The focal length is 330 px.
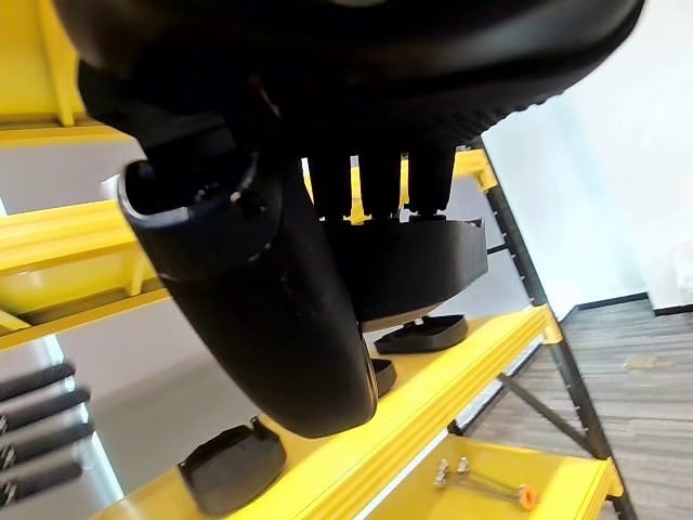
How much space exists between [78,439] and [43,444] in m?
0.019

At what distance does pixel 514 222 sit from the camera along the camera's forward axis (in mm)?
724

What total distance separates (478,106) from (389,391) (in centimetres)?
54.2

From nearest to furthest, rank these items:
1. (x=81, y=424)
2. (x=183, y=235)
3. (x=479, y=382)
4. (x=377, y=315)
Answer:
(x=183, y=235) → (x=377, y=315) → (x=81, y=424) → (x=479, y=382)

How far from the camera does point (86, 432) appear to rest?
0.225 m

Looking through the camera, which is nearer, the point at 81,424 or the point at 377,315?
the point at 377,315

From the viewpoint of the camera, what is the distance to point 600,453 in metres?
0.654

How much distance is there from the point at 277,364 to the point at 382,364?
1.800 ft

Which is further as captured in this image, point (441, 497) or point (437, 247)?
point (441, 497)

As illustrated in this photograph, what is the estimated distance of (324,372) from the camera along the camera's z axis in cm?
6.6

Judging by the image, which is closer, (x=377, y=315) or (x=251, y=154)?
(x=251, y=154)

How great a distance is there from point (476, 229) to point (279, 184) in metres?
0.076

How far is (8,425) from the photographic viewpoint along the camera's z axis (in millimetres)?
201

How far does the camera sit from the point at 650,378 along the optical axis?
1.100m

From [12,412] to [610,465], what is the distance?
93.1 centimetres

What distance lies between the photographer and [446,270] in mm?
86

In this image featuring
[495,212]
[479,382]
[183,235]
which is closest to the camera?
[183,235]

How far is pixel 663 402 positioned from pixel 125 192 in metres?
1.437

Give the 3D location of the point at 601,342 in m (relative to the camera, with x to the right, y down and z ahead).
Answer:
(1.170, 0.330, 1.464)

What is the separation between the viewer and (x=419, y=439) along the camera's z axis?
0.411m

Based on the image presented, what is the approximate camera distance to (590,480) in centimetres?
64.6

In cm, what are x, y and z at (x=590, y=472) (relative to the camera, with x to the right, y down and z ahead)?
(51.1, 42.1, 66.2)

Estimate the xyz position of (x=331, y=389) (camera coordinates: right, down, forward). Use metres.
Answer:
(-0.003, 0.025, 0.068)
